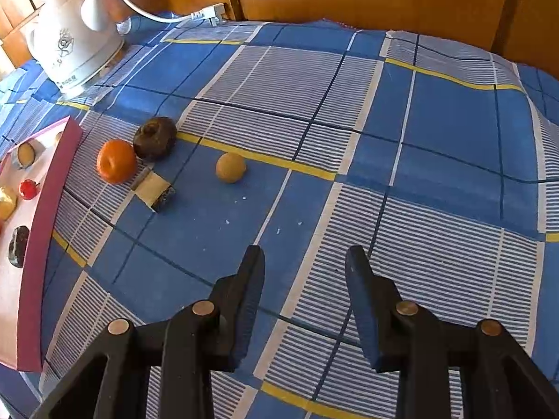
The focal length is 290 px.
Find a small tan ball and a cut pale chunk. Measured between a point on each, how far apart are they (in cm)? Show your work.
Small tan ball: at (231, 167), depth ≈ 21.7 cm
Cut pale chunk: at (154, 191), depth ≈ 20.2 cm
Gap across the image ≈ 6.3 cm
Depth gap = 21.7 − 20.2 = 1.5 cm
Straight-line distance = √(gap across the image² + depth gap²) = √(6.3² + 1.5²) = 6.5 cm
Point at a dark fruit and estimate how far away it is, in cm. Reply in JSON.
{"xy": [155, 138], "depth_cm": 23.6}
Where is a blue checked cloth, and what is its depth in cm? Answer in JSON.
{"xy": [428, 154], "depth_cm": 21.9}
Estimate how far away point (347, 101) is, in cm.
26.0
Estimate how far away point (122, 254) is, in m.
0.198
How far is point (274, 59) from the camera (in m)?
0.310
